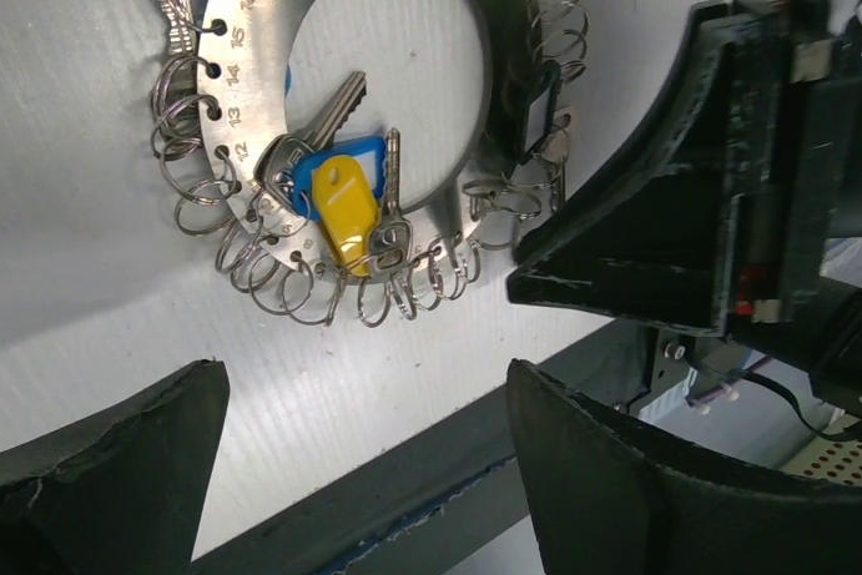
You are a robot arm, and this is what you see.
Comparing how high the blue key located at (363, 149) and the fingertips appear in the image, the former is higher.
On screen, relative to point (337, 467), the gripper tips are higher.
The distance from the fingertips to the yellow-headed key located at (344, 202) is 6 cm.
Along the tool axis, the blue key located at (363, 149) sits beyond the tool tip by 8 cm.
